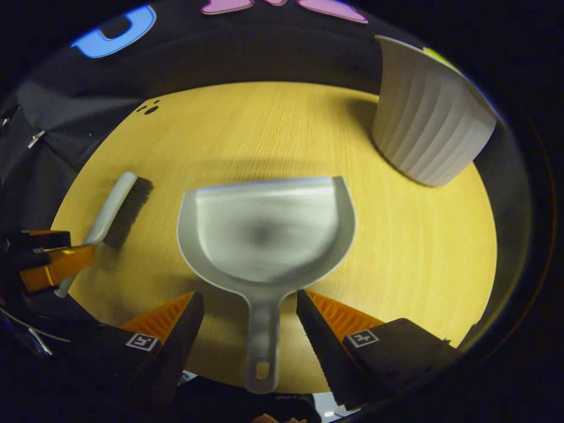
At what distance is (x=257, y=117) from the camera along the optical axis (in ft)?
1.091

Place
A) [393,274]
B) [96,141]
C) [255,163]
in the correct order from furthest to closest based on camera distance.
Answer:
[96,141], [255,163], [393,274]

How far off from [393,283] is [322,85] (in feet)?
1.748

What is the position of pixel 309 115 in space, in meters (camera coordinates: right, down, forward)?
(0.064, -0.217, 0.332)

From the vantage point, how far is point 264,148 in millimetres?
291

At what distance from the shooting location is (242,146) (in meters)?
0.295

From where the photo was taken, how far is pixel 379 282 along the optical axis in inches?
7.81

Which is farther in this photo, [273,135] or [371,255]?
[273,135]

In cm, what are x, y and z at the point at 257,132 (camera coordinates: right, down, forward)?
(-3.8, -16.2, 31.0)

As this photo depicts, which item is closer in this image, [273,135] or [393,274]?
[393,274]

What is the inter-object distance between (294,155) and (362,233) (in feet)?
0.538

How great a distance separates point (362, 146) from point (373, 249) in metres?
0.197

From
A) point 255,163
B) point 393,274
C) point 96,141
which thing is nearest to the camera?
point 393,274

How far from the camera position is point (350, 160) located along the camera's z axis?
27.8 centimetres

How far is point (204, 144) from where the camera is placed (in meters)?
0.303

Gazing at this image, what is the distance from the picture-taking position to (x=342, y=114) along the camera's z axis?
13.22 inches

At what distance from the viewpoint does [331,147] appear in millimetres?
289

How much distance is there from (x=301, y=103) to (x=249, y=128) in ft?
0.488

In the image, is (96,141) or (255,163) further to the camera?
(96,141)

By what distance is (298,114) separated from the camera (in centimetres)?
33.4

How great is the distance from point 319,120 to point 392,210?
229 mm

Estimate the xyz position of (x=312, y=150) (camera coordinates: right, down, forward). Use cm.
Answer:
(5.3, -11.0, 28.6)

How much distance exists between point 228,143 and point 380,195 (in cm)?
26.6
